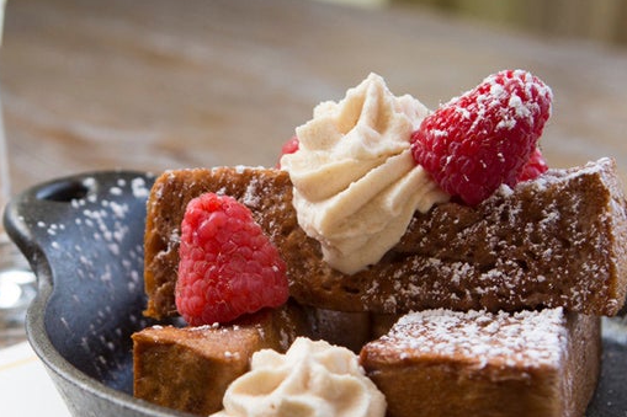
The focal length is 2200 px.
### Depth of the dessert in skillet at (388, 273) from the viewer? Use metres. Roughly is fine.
0.48

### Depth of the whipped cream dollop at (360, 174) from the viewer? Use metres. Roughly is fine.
0.48

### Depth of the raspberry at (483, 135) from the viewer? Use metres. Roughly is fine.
0.47

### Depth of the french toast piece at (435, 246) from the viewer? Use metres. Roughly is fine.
0.48

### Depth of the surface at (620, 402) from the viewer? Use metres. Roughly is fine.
0.49

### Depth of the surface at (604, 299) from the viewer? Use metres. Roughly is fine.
0.46

